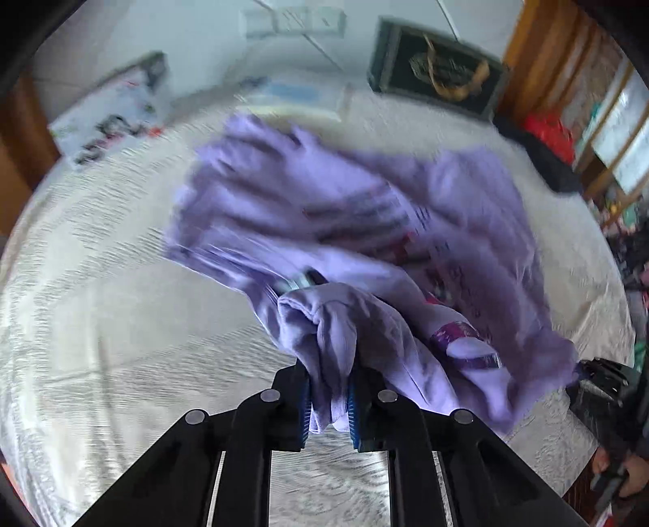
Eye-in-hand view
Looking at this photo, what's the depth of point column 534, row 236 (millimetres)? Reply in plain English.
It's 288 millimeters away.
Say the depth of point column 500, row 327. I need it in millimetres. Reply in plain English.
Maybe 195 millimeters.
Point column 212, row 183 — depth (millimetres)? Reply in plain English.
That's 236 millimeters.
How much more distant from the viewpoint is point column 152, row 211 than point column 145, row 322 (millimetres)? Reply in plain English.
Around 50 millimeters deeper.
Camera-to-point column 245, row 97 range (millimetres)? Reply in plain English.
Somewhere near 358 millimeters.
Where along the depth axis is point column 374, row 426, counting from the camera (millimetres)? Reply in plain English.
Looks like 66 millimeters.
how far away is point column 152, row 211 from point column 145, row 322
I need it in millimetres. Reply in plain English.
It comes to 135 millimeters.
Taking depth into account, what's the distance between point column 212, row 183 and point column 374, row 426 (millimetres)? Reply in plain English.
Just about 267 millimeters.
